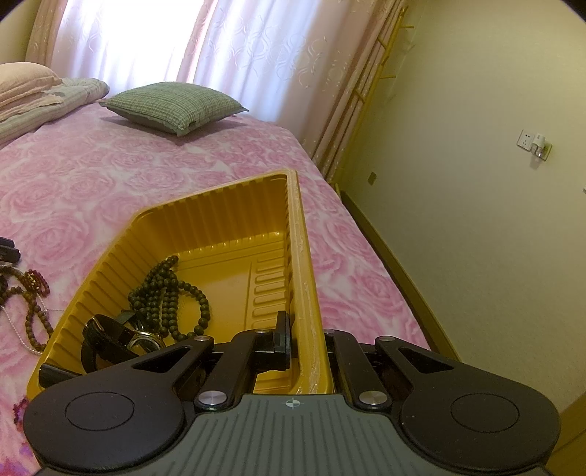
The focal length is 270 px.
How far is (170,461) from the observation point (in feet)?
0.112

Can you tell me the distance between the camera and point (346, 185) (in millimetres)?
2189

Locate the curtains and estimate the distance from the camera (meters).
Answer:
(238,48), 1.342 meters

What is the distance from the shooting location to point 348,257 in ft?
1.441

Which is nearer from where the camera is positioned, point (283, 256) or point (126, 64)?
point (283, 256)

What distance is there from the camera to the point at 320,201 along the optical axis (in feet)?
1.948

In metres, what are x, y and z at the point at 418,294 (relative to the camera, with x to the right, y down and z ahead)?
(0.690, 0.225, 1.382)

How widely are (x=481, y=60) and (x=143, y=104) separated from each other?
1.618 m

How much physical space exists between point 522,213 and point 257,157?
3.477 feet

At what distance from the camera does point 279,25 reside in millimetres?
1302

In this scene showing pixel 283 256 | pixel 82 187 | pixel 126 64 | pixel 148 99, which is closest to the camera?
pixel 283 256

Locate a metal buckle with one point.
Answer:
(114,335)

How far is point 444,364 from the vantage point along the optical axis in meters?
0.064

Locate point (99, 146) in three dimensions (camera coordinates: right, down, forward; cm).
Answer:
(-50.4, -27.7, 53.7)

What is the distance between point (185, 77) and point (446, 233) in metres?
1.800

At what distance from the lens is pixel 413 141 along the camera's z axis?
1.500 meters

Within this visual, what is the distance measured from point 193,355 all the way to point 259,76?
73.74 inches

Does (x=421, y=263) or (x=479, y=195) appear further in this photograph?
(x=421, y=263)

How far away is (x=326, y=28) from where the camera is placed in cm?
135.0
